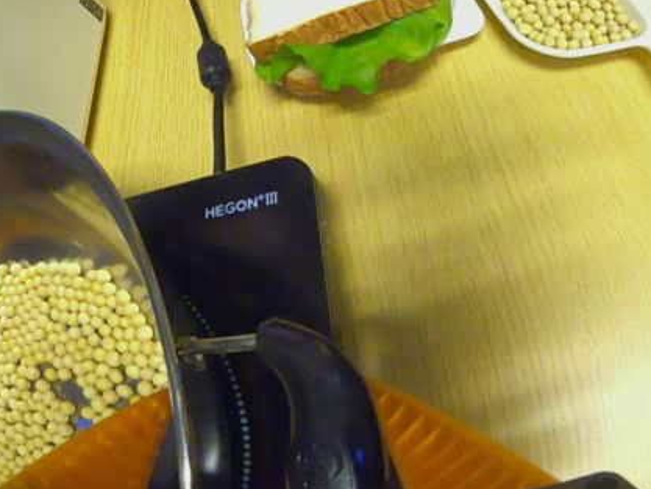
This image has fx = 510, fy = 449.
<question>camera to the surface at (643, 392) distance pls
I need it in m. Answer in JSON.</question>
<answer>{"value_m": 0.163}</answer>
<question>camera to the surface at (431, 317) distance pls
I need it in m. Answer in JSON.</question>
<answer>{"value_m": 0.204}</answer>
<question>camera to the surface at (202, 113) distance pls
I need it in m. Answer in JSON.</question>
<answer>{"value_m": 0.290}</answer>
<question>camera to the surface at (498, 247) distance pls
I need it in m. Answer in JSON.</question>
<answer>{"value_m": 0.204}</answer>
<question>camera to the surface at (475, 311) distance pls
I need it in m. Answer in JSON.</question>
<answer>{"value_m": 0.199}</answer>
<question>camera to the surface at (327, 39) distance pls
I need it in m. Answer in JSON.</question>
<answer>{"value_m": 0.224}</answer>
